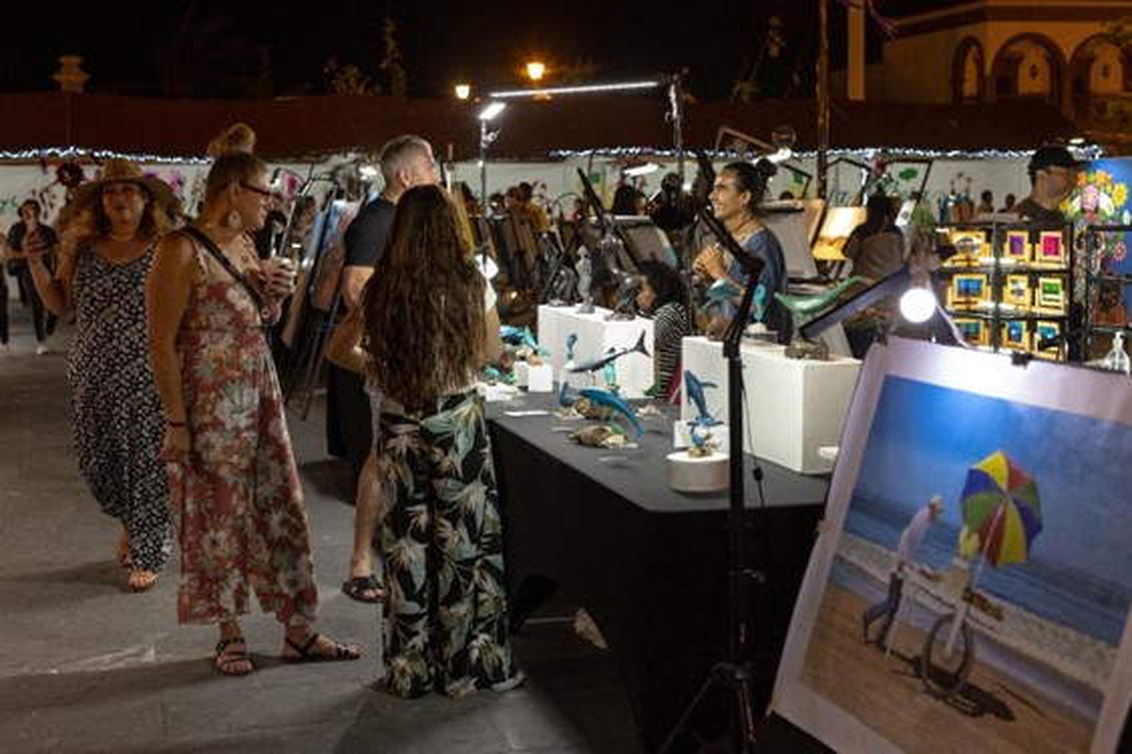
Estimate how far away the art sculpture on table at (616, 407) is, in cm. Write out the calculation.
Edges: (580, 389), (643, 431)
Actual size ≈ 23.3 cm
Apparent size = √((643 - 580)² + (431 - 389)²) = 76 px
Focal length ≈ 1610 px
Distance = focal length × actual size / apparent size = 1610 × 23.3 / 76 = 493.6 cm
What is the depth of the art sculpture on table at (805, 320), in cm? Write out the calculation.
Edges: (775, 292), (856, 292)
Actual size ≈ 22.6 cm
Apparent size = 856 - 775 = 81 px
Distance = focal length × actual size / apparent size = 1610 × 22.6 / 81 = 449.2 cm
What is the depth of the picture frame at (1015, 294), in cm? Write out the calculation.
Edges: (1018, 274), (1019, 310)
Actual size ≈ 22.1 cm
Apparent size = √((1019 - 1018)² + (310 - 274)²) = 36 px
Distance = focal length × actual size / apparent size = 1610 × 22.1 / 36 = 988.4 cm
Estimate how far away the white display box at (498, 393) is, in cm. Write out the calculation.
Edges: (479, 392), (519, 392)
Actual size ≈ 15.7 cm
Apparent size = 519 - 479 = 40 px
Distance = focal length × actual size / apparent size = 1610 × 15.7 / 40 = 631.9 cm
